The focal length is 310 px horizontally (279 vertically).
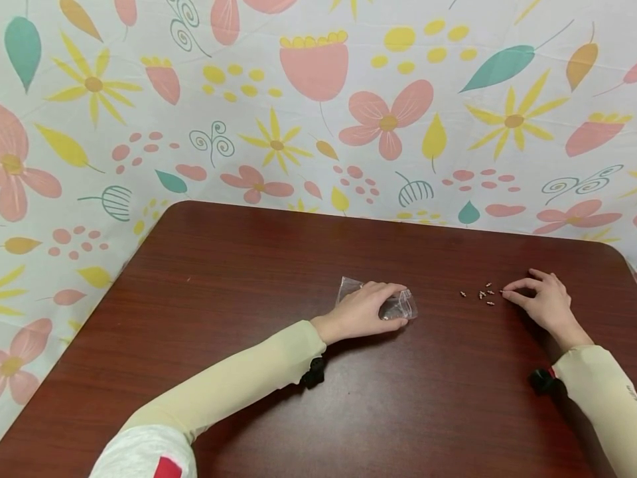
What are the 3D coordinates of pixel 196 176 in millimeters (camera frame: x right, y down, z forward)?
(-255, -146, 692)

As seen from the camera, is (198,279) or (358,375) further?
(198,279)

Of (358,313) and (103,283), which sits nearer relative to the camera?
(358,313)

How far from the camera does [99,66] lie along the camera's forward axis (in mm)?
498

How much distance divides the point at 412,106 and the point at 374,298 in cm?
32.3

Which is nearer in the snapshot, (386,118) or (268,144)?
(386,118)

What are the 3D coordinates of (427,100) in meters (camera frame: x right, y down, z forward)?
(0.153, -0.216, 0.428)

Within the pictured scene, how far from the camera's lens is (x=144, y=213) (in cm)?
70.4

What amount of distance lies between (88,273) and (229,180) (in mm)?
305

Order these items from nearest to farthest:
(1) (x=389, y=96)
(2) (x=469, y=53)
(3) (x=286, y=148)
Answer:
(2) (x=469, y=53), (1) (x=389, y=96), (3) (x=286, y=148)

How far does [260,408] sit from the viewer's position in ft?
1.57

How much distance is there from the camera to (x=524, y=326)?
0.53 metres

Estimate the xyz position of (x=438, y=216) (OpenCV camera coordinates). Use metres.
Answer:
(0.255, -0.054, 0.648)

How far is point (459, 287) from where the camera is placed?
577 millimetres

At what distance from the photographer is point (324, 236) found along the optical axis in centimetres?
70.4

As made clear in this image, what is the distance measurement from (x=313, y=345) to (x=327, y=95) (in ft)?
1.25

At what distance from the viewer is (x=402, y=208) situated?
2.131 ft

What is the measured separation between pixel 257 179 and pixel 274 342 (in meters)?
0.38

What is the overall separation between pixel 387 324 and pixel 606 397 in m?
0.29

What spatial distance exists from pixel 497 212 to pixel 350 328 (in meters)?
0.38

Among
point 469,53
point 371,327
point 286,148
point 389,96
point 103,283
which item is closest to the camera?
point 469,53

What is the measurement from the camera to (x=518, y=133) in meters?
0.42

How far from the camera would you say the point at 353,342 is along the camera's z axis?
520 millimetres
